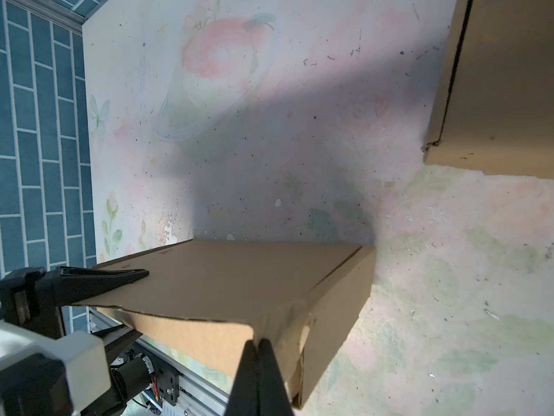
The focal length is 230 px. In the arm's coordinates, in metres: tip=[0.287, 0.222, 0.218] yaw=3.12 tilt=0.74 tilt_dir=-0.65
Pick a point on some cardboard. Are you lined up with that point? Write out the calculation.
Cardboard: pixel (506, 120)
Where the gripper would land if it went straight down: (272, 335)
Offset right in the picture ~ 0.097 m
Offset up in the picture ~ 0.107 m
Picture right, in the arm's axes = (cos(yaw), sin(yaw)) = (cos(3.12), sin(3.12)) = (-1.000, 0.022)
Picture up, in the arm's axes = (-sin(yaw), cos(yaw)) = (-0.022, -1.000)
Move = offset right * picture right + offset up * picture up = 0.097 * (-1.000, 0.022) + 0.107 * (-0.022, -1.000) = (-0.099, -0.105) m
Goal = tip + move = (0.287, 0.222) + (-0.099, -0.105) = (0.188, 0.117) m
Distance to move = sqrt((-0.099)**2 + (-0.105)**2) = 0.144 m
Lined up (within 0.02 m)? 0.144 >= 0.02, so no
